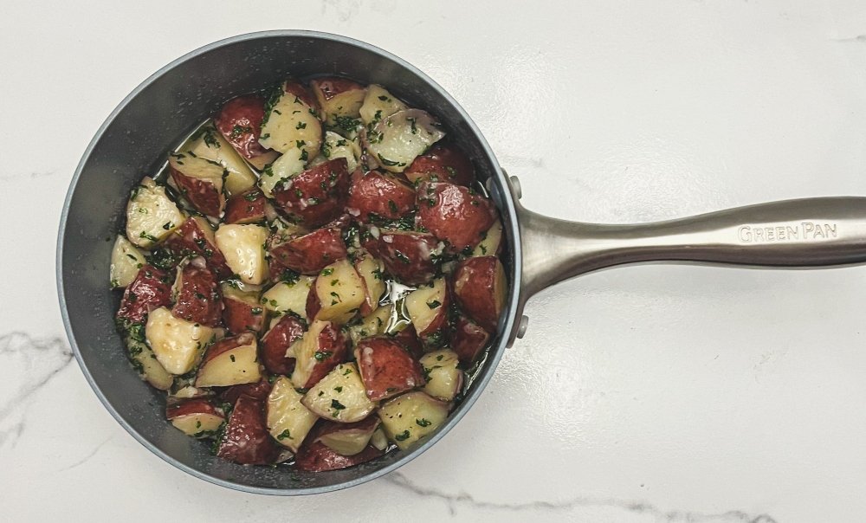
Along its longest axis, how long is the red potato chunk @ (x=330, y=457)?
Based on the photo, the length of the red potato chunk @ (x=330, y=457) is estimated at 3.7 centimeters.
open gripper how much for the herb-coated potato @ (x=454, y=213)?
A grasp on the herb-coated potato @ (x=454, y=213) requires a jaw opening of about 3.1 centimeters.
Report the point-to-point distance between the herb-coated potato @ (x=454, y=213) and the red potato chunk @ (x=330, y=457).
The vector from the herb-coated potato @ (x=454, y=213) to the red potato chunk @ (x=330, y=457) has a length of 11.2 centimeters.
